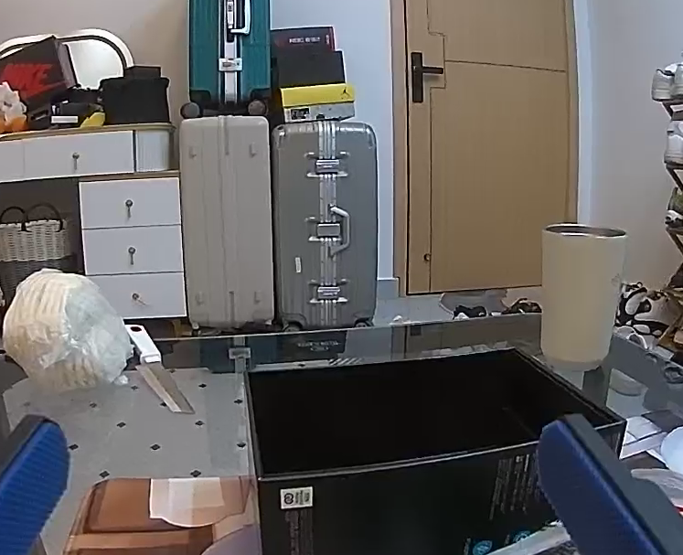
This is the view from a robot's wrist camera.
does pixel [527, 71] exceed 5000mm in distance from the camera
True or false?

False

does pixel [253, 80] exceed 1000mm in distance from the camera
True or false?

True

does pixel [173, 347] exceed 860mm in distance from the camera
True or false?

False

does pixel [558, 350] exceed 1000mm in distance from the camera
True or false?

False

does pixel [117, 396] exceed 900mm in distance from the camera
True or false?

False

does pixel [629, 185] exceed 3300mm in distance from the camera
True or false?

False

